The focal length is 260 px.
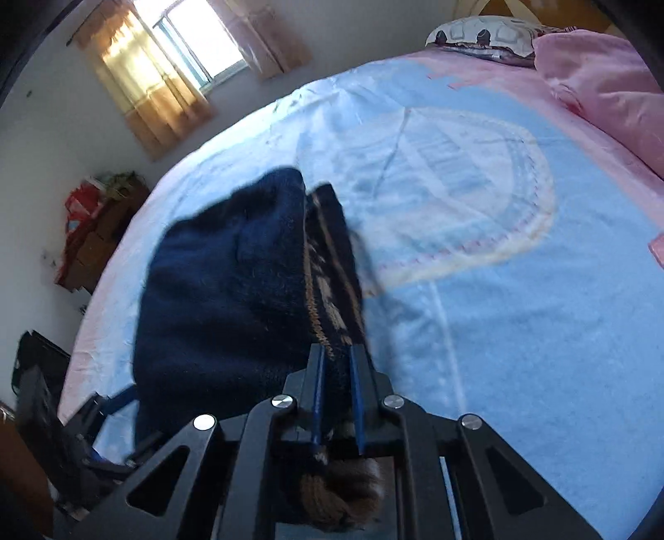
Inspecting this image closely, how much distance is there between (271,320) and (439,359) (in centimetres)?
9.5

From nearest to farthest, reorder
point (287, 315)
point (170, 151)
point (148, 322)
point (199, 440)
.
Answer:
point (199, 440) < point (287, 315) < point (148, 322) < point (170, 151)

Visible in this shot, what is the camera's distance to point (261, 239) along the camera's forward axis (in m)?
0.159

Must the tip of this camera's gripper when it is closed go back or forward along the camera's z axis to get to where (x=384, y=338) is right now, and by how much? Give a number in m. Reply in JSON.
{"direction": "forward", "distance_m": 0.027}

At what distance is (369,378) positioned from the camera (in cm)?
8.7

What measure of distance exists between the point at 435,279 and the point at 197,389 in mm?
164

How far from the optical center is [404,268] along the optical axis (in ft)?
0.587

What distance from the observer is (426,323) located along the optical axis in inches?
5.84

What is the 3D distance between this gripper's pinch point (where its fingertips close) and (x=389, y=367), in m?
0.037

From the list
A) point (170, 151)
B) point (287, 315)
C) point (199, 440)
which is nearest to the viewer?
point (199, 440)

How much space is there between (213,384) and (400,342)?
112 millimetres

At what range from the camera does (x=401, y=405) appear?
72mm

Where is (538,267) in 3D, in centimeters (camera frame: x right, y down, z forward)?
(13.7, -1.2, 13.0)

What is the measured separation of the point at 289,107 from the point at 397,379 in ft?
2.780

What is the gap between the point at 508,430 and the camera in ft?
0.284

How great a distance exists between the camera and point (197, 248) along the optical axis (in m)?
0.191

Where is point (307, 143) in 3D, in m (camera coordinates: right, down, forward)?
(-0.046, -0.245, 0.387)

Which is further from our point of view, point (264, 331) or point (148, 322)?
point (148, 322)

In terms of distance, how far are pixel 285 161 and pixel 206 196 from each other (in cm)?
21.2

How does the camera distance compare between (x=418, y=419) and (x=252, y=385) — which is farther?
(x=252, y=385)

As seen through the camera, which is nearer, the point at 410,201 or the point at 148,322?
the point at 148,322

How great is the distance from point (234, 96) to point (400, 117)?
183.1 cm

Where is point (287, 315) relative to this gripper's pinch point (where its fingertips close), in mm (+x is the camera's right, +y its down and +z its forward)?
(-24, -22, -4)

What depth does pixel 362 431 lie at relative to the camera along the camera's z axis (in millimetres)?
66

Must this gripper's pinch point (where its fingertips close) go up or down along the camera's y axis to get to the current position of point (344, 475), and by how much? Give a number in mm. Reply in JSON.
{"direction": "down", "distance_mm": 58}

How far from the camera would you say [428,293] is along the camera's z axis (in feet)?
0.524

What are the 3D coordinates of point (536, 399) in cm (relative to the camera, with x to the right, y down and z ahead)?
(10.2, 5.7, 8.7)
